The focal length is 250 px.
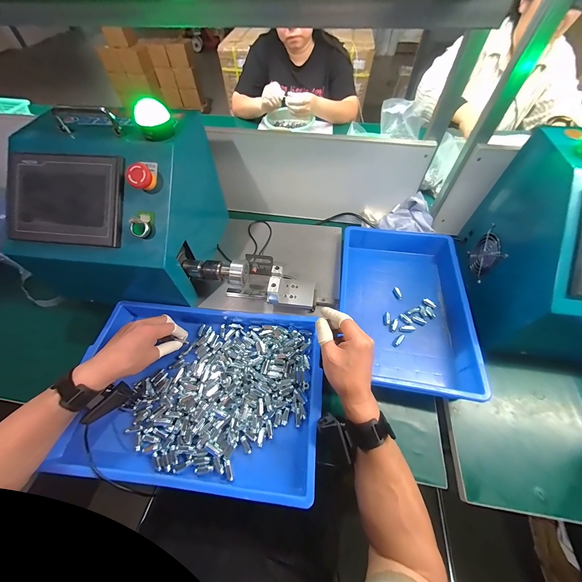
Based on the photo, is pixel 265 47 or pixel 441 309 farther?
pixel 265 47

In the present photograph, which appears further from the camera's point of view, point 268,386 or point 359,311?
point 359,311

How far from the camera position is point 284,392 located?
442 mm

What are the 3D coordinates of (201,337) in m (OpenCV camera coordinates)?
(-0.181, 0.095, 0.504)

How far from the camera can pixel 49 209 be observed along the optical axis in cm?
42.6

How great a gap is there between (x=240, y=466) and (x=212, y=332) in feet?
0.791

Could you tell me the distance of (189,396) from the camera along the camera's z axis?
16.97 inches

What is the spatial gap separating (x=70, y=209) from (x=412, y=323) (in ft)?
2.181

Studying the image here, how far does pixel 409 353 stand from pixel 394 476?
22.4 centimetres

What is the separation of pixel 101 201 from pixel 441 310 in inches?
26.47

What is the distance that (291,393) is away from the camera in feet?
1.452

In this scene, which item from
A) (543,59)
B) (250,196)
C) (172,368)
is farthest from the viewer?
(543,59)

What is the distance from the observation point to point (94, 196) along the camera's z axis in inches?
16.01

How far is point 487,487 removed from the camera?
37.1 cm

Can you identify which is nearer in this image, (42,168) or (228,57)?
(42,168)

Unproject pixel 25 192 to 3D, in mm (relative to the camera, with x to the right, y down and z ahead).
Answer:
(-447, -167, 420)

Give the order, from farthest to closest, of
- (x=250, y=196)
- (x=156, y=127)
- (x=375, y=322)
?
1. (x=250, y=196)
2. (x=375, y=322)
3. (x=156, y=127)

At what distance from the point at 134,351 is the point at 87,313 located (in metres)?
0.287

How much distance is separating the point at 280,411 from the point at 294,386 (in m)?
0.047

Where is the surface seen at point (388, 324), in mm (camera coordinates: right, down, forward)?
(203, 69, 522)

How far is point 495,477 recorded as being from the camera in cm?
38.3

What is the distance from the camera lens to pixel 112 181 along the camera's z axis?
40.4 cm

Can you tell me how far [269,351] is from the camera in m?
0.483
